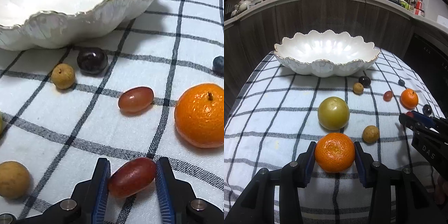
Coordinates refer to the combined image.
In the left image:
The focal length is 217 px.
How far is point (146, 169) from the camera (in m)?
0.117
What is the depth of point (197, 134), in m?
0.135
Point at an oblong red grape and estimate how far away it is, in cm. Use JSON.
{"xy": [132, 177], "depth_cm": 11.5}
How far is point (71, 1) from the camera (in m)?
0.301
